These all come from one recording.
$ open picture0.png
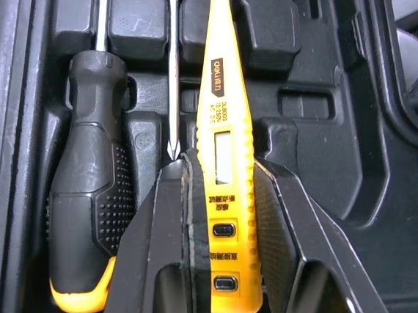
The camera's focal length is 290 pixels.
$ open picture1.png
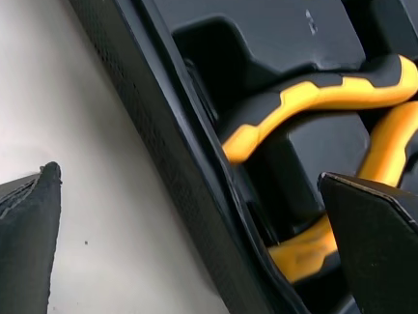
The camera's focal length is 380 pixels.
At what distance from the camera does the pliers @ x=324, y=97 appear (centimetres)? 12.0 cm
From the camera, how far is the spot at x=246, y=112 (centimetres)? 10.6 cm
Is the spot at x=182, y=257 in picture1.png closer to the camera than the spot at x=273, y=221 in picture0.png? nope
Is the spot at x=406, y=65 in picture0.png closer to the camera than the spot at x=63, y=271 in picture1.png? nope
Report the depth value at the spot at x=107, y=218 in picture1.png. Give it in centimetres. 10.4 cm
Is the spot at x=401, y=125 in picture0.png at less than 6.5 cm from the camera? nope
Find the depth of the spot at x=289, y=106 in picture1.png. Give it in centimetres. 11.1 cm
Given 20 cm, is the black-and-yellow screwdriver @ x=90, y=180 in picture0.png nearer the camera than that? yep
